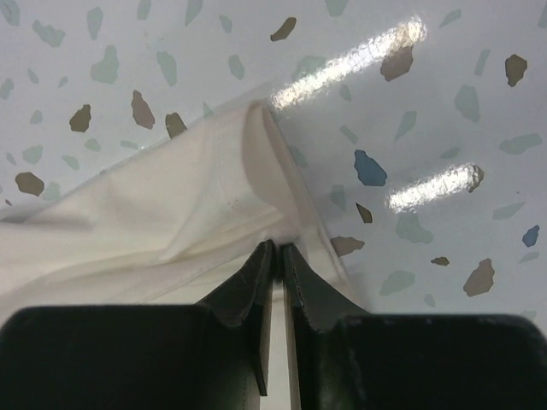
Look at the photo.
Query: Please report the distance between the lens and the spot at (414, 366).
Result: About 3.2 cm.
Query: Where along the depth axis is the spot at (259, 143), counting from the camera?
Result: About 17.1 cm.
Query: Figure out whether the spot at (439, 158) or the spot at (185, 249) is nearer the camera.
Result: The spot at (439, 158).
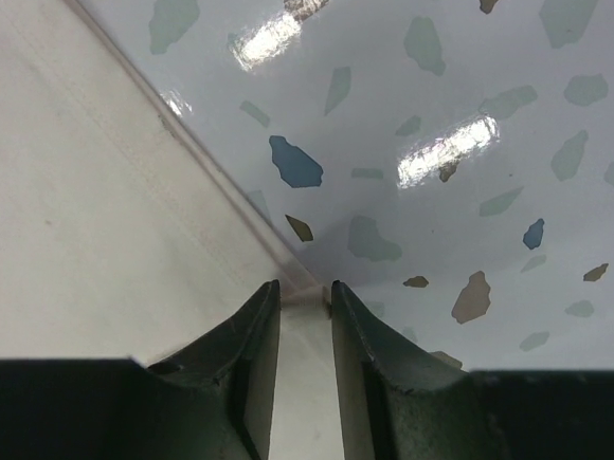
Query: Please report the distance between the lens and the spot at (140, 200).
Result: About 14.7 cm.
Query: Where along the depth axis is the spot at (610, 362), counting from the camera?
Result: About 15.9 cm.
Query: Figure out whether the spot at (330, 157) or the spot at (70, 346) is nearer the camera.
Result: The spot at (330, 157).
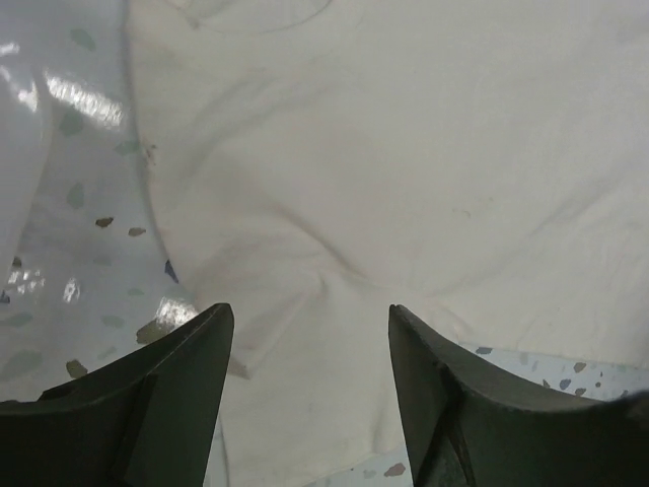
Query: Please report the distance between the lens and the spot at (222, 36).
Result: About 22.2 cm.
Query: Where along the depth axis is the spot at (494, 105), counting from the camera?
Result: About 31.5 cm.
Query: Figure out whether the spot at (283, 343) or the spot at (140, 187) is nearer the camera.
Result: The spot at (140, 187).
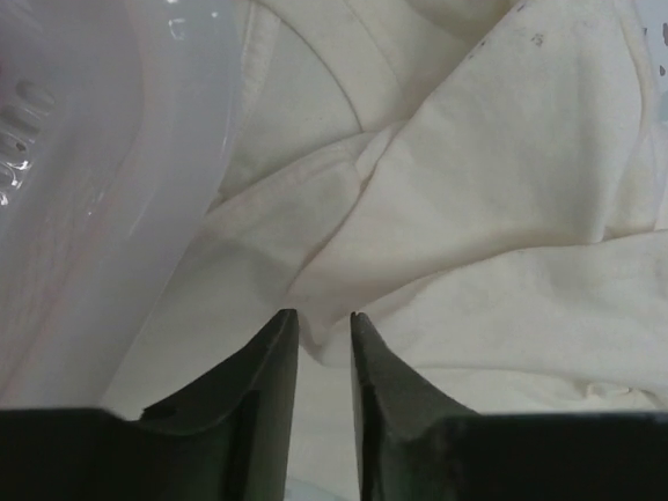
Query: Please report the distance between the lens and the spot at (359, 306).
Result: About 18.9 cm.
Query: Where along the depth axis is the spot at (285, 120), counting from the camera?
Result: About 17.1 cm.
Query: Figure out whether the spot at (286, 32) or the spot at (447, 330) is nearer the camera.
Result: The spot at (286, 32).
